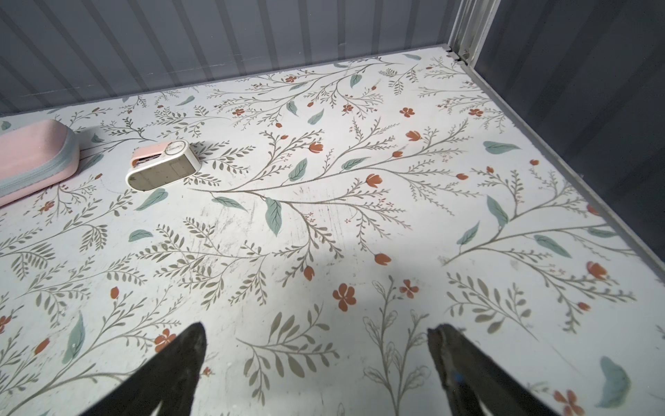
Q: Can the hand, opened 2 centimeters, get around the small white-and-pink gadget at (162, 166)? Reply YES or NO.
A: NO
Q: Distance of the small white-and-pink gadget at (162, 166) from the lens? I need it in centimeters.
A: 22.8 centimeters or so.
